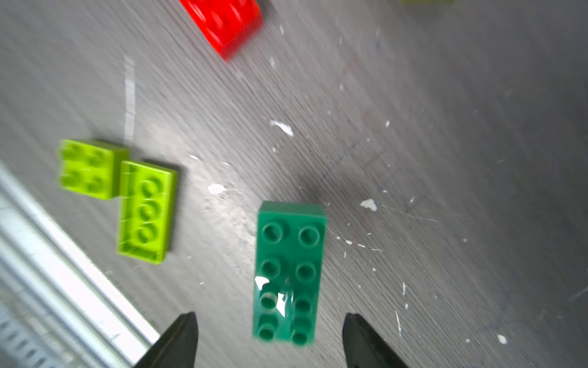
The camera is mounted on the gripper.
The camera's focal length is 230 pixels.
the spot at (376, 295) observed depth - 17.2 cm
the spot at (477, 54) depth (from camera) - 14.6 cm
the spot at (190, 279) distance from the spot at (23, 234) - 14.2 cm
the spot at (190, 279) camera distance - 17.2 cm
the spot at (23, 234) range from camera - 16.7 cm
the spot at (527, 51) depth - 14.5 cm
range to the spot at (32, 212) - 16.4 cm
